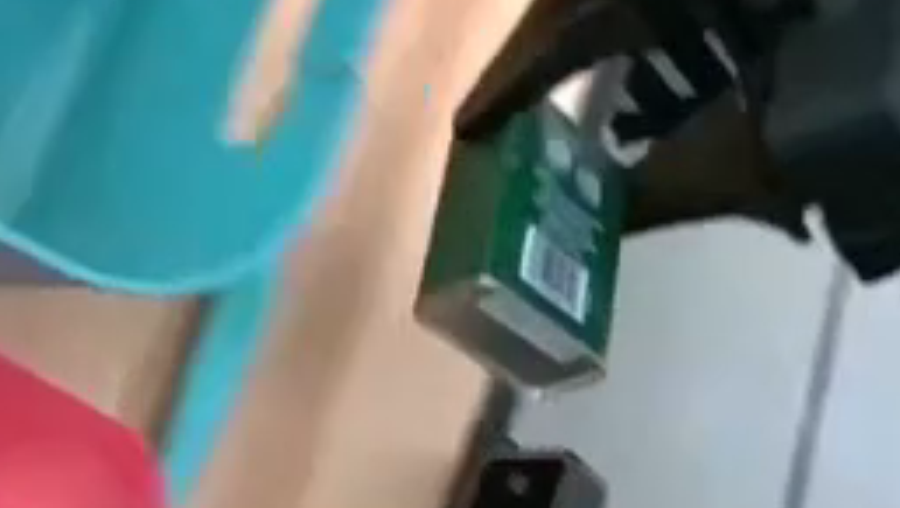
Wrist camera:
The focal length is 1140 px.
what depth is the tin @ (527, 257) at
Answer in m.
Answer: 0.322 m
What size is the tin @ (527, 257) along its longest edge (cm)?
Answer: 8.4 cm
